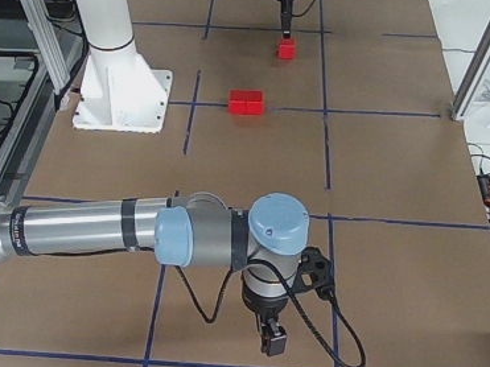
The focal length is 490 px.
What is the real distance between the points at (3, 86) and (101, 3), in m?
1.74
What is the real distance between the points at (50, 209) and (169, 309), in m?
0.43
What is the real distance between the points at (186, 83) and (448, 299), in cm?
98.3
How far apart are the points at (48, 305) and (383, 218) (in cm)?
83.2
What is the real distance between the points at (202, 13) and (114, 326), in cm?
122.2
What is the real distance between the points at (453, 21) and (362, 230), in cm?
120.3
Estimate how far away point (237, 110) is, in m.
1.45
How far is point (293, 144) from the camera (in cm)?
138.8
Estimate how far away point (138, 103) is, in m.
1.43
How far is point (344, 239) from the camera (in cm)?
119.8
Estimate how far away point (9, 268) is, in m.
1.15
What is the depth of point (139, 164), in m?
1.34
